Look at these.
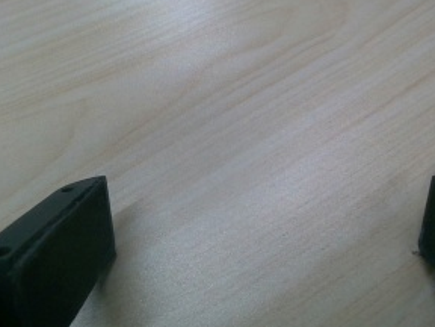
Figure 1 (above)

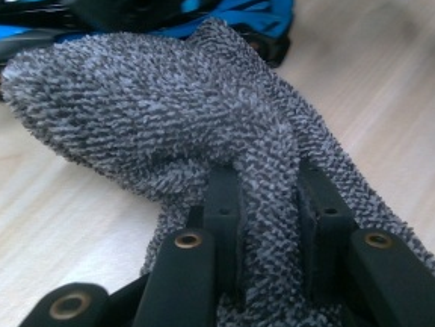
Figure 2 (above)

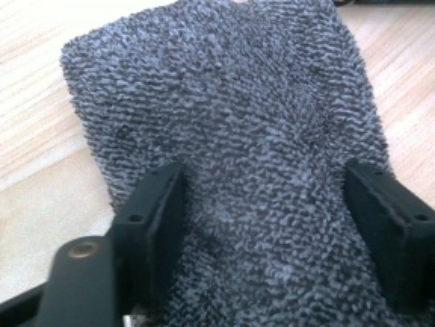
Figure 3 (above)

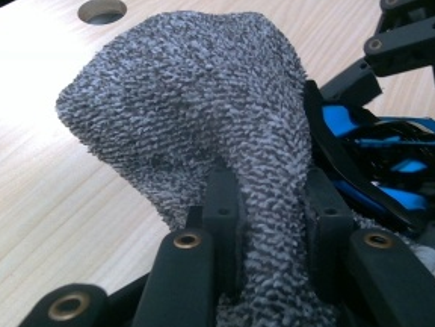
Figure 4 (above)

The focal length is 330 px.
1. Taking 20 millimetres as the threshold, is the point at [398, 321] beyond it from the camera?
Yes
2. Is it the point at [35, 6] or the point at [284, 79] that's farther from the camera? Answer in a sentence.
Looking at the point at [35, 6] and the point at [284, 79], the one further back is the point at [35, 6].
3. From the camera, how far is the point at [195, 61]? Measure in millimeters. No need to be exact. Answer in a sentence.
Seen from the camera, the point at [195, 61] lies at a depth of 97 millimetres.
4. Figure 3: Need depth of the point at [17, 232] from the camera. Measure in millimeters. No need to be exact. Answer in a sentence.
The z-distance from the camera to the point at [17, 232] is 118 millimetres.
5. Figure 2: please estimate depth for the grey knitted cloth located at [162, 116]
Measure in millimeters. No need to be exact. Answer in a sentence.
The camera depth at the grey knitted cloth located at [162, 116] is 77 millimetres.
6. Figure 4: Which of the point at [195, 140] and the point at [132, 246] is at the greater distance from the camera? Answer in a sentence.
Of the two, the point at [195, 140] and the point at [132, 246], the farther is the point at [132, 246].
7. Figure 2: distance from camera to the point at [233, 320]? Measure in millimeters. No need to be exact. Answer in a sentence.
The distance from the camera to the point at [233, 320] is 73 millimetres.
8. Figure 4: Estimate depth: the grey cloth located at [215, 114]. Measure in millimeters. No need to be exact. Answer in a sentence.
In camera coordinates, the grey cloth located at [215, 114] has a depth of 93 millimetres.
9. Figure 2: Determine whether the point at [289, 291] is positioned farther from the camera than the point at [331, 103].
No
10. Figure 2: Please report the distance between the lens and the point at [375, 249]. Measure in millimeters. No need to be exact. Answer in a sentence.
The point at [375, 249] sits 62 millimetres from the camera.
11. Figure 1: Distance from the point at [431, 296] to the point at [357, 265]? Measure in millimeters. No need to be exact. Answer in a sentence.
Measured in 3D, the distance from the point at [357, 265] to the point at [431, 296] is 22 millimetres.
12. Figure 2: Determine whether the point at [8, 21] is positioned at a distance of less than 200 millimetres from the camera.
Yes
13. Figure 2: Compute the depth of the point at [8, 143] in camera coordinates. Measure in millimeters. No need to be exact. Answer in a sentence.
By my estimate, the point at [8, 143] is 134 millimetres from the camera.
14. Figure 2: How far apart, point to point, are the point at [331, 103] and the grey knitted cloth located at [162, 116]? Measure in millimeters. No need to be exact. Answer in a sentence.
The Euclidean distance from the point at [331, 103] to the grey knitted cloth located at [162, 116] measures 96 millimetres.
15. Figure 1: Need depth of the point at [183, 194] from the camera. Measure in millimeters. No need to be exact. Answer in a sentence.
From where the picture was taken, the point at [183, 194] is about 108 millimetres away.
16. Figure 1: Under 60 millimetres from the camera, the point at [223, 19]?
No
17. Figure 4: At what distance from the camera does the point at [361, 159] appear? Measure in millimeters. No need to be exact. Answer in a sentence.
Measured from the camera, the point at [361, 159] is 128 millimetres away.
